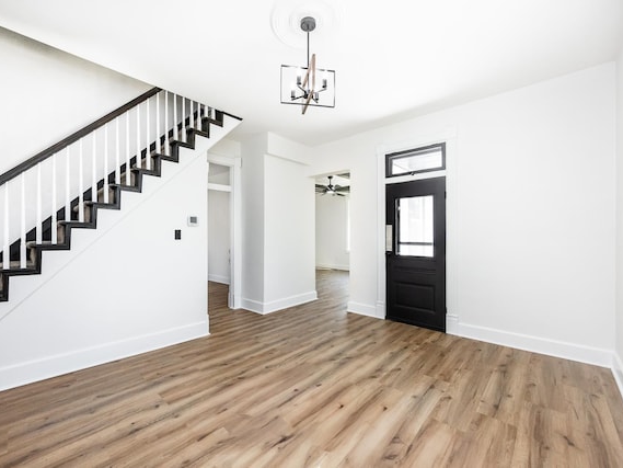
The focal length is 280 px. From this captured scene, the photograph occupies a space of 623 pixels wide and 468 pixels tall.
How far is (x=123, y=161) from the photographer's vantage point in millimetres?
3583

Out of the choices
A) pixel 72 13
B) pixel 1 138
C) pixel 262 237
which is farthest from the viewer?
pixel 262 237

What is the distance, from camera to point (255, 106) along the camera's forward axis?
379cm

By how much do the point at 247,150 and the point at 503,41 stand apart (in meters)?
3.76

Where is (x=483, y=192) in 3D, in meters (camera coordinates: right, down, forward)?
(2.16, -0.52, 3.64)

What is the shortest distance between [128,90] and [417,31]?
3.60m

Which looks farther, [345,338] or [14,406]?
[345,338]

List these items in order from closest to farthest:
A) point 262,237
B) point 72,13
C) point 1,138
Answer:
point 72,13 < point 1,138 < point 262,237

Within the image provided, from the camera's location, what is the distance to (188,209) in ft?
12.0

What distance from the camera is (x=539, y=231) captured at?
128 inches

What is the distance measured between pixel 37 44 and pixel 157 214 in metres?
2.22

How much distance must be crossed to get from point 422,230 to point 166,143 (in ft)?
12.0

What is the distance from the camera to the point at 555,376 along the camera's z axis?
2726mm

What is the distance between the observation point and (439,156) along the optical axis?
4.04 meters

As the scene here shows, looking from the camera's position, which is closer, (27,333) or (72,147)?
(27,333)

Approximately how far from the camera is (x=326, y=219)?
430 inches

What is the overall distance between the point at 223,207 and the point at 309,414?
6051 mm

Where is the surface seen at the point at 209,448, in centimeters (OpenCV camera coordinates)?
(-64, 135, 177)

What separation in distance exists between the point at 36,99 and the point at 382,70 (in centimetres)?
379

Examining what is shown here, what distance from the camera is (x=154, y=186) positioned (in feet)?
10.9

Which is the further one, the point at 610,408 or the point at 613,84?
the point at 613,84

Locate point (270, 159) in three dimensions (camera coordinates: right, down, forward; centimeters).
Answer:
(-71, -128, 489)

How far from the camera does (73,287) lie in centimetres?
275
